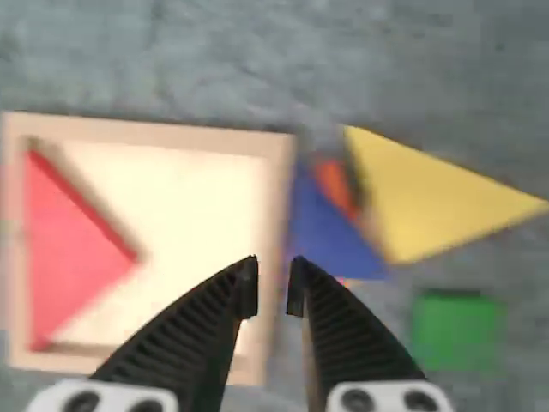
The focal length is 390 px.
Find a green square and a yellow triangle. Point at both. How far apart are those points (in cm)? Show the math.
Green square: at (455, 330), depth: about 18.8 cm
Yellow triangle: at (420, 201), depth: about 17.8 cm
Offset across the image: about 6.6 cm
Depth offset = 18.8 - 17.8 = 1.0 cm
Straight-line distance = sqrt(offset across the image^2 + depth offset^2) = sqrt(6.6^2 + 1.0^2) = 6.7 cm
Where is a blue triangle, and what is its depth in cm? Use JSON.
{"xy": [330, 236], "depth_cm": 18.1}
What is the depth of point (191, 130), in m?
0.17
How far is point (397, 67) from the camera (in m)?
0.17
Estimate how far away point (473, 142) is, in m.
0.17
